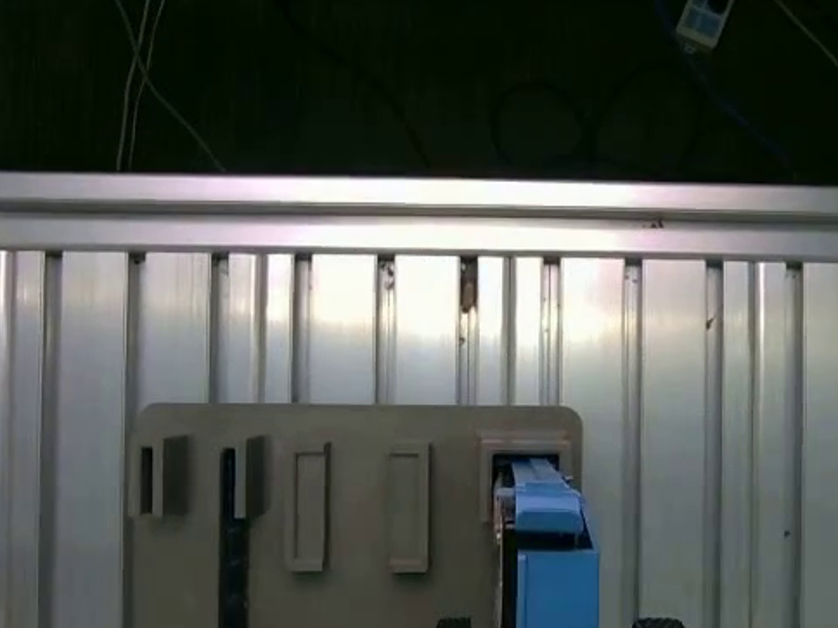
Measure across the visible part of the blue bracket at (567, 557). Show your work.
True size ≈ 2.0 cm
Opposite edges: (517, 559), (598, 556)
Apparent size = sqrt((598 - 517)^2 + (559 - 556)^2) = 81 px
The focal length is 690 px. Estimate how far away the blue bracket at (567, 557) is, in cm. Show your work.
Distance = focal length * true size / apparent size = 690 * 2.0 / 81 = 17.0 cm
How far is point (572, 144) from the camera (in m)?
1.173
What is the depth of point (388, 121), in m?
1.169
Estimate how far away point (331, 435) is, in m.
0.320
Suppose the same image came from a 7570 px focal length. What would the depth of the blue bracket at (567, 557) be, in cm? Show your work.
Distance = focal length * true size / apparent size = 7570 * 2.0 / 81 = 186.9 cm
